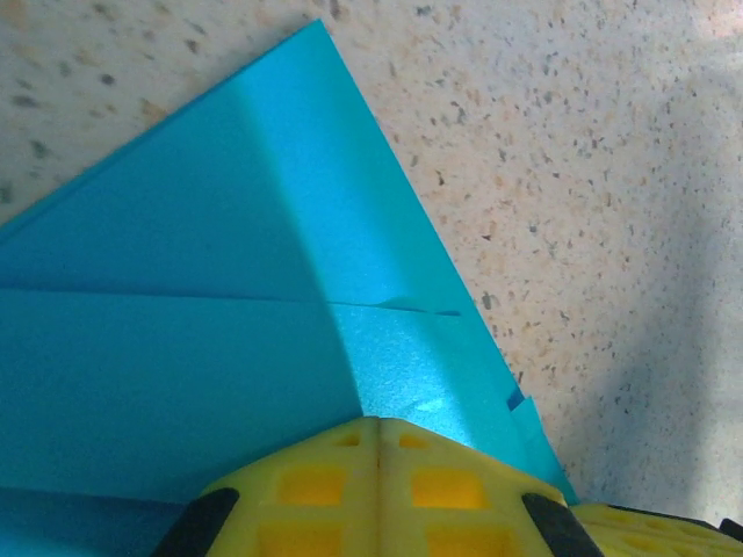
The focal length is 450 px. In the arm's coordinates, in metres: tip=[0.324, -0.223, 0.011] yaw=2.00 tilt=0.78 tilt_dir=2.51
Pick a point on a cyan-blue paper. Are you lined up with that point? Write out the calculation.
Cyan-blue paper: at (240, 287)
Where the gripper would land if it went straight down: (370, 439)
Offset right in the image: about -0.028 m
Offset up in the image: about 0.035 m
Image right, in the arm's axes = (cos(yaw), sin(yaw)) = (cos(2.00), sin(2.00)) = (-0.416, 0.909)
Image up, in the arm's axes = (-sin(yaw), cos(yaw)) = (-0.909, -0.416)
Move = offset right * image right + offset up * image up = -0.028 * (-0.416, 0.909) + 0.035 * (-0.909, -0.416) = (-0.020, -0.040) m
New position = tip + move = (0.324, -0.223) + (-0.020, -0.040) = (0.304, -0.263) m
Length of the move = sqrt((-0.020)^2 + (-0.040)^2) = 0.045 m
Lined up (within 0.02 m)? 0.045 >= 0.02, so no
